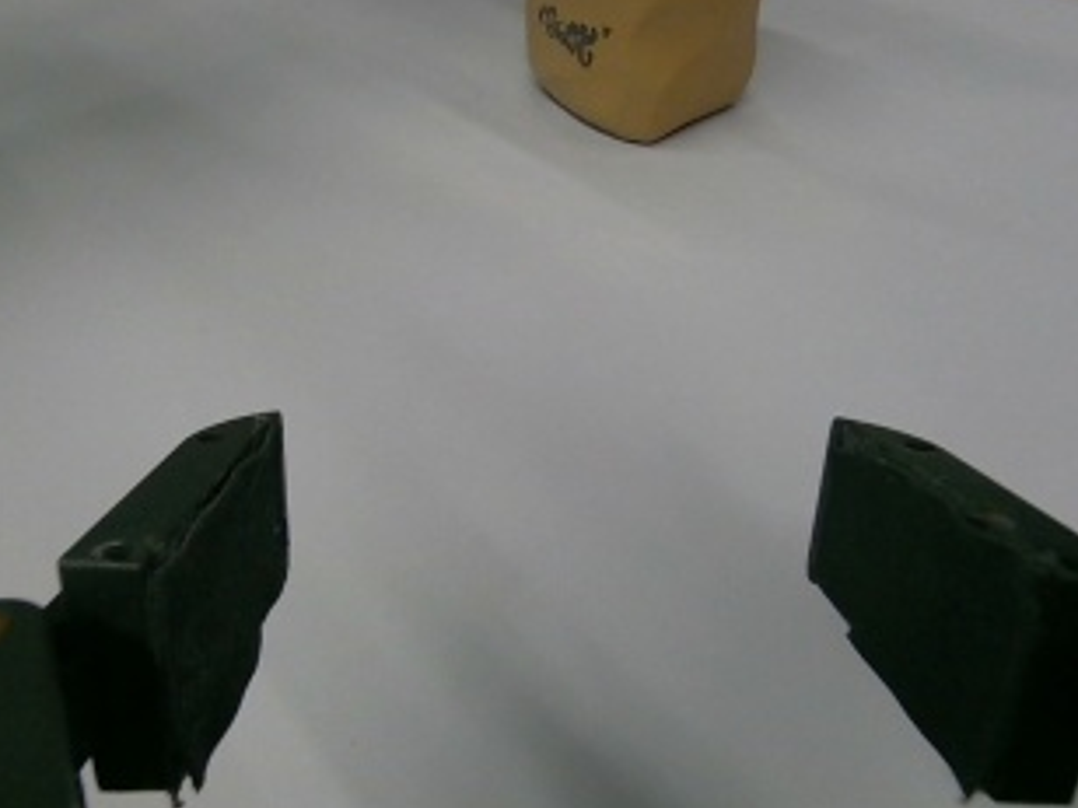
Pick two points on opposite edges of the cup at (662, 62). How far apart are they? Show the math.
Physical span ≈ 7.9 cm
Opposite edges: (530, 62), (754, 62)
Span in pixels = 754 - 530 = 224 px
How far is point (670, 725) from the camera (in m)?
0.146
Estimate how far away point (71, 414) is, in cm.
21.6
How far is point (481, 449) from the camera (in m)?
0.193
